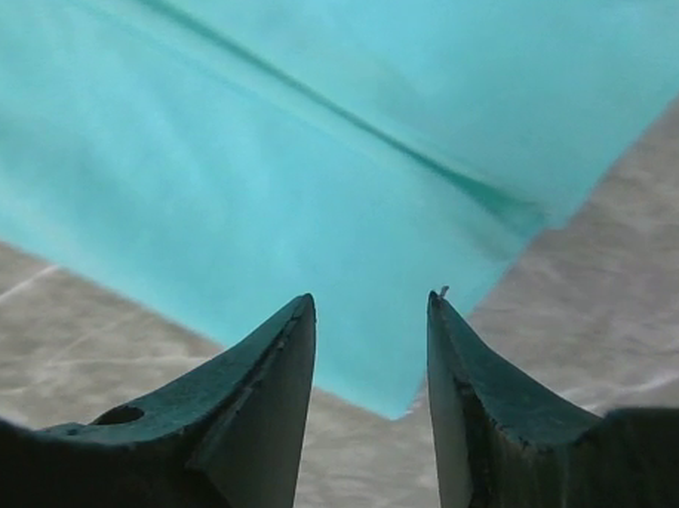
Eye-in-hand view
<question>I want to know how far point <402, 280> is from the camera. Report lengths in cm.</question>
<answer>26.3 cm</answer>
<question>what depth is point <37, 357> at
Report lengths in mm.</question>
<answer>272 mm</answer>
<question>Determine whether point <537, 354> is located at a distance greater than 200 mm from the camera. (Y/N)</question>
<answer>Y</answer>
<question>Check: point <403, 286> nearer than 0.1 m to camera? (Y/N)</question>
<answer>N</answer>
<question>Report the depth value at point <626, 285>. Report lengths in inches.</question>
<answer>10.6 in</answer>
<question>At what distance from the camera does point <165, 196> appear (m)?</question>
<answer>0.241 m</answer>
